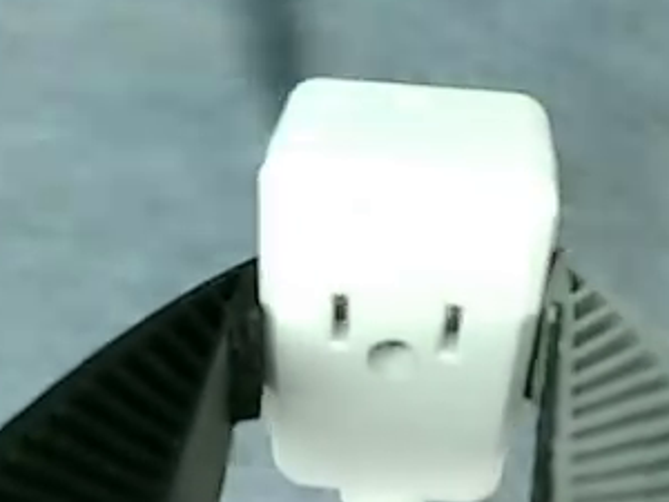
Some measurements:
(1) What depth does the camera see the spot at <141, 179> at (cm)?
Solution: Around 16.0 cm
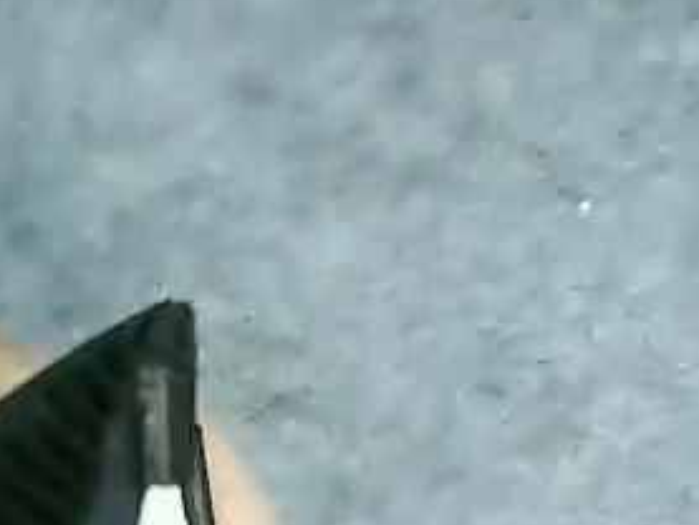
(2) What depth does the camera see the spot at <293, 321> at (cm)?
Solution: Around 20.5 cm
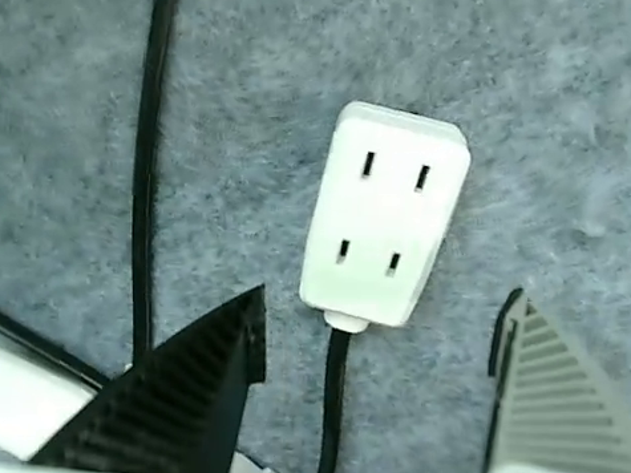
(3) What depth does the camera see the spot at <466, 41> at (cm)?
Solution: Around 13.2 cm
